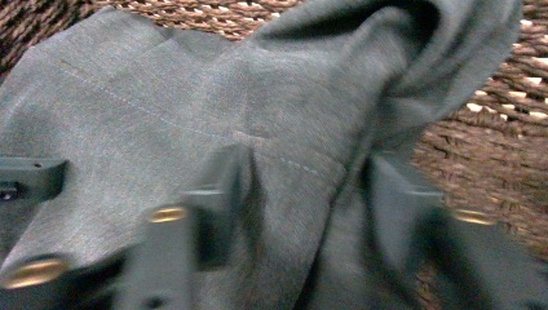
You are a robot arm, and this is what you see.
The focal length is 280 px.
The camera is separated from the basket walls at (504, 149) by 143 millimeters.
The distance from the camera to the point at (321, 67) is 95 millimeters.
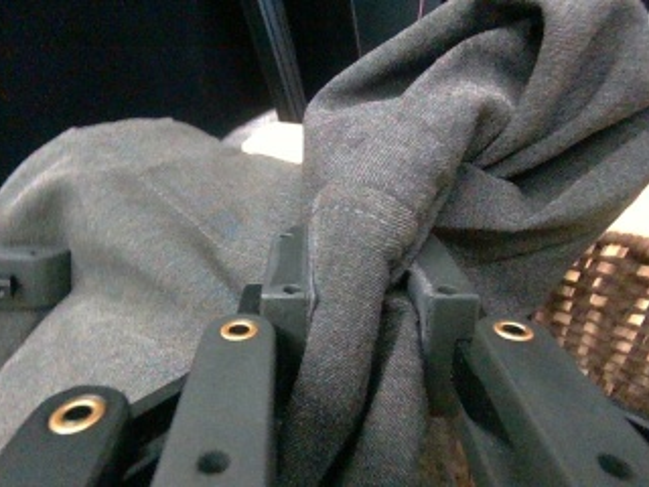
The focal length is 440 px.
The camera is separated from the point at (33, 53) by 897 millimeters.
The distance from the camera to the point at (577, 27) is 98 millimeters.
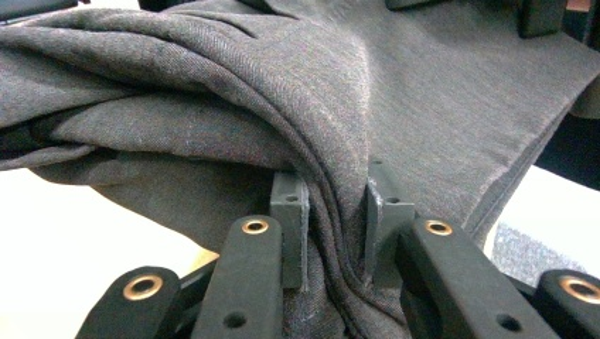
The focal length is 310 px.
The camera is separated from the point at (442, 253) by 64 millimeters.
The distance from the camera to the point at (399, 88) is 147 millimeters.
